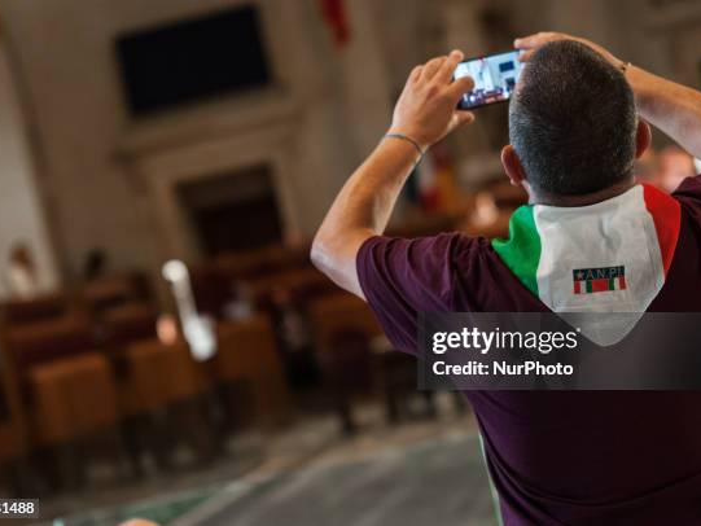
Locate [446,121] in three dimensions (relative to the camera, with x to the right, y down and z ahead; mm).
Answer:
(86, -127, 1915)

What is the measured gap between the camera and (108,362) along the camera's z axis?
10.2 meters

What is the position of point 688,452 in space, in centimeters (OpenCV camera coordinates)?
(26, 14, 163)

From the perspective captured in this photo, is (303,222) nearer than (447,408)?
No

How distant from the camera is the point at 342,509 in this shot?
3.50m

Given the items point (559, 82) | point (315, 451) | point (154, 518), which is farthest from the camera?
point (315, 451)

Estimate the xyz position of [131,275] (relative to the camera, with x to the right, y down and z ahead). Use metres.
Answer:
(-2.31, 0.13, 22.59)

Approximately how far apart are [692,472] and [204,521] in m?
1.92

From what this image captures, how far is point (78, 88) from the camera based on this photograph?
78.5ft

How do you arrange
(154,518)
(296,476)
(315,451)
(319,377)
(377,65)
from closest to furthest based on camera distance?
(154,518)
(296,476)
(315,451)
(319,377)
(377,65)

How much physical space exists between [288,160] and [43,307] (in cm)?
1005

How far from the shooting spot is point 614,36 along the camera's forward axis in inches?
205

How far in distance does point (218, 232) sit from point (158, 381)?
14744 millimetres

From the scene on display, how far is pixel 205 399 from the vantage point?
1072 cm

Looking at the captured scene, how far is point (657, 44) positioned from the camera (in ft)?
16.2

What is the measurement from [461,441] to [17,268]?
17.0m

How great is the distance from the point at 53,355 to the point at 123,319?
1.22 metres

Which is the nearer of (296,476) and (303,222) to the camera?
(296,476)

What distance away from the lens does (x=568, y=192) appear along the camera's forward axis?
163cm

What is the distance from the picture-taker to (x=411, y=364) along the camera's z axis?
983 centimetres

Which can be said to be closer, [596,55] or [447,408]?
[596,55]

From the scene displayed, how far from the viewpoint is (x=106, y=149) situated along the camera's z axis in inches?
949

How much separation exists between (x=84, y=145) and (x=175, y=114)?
1.10 meters
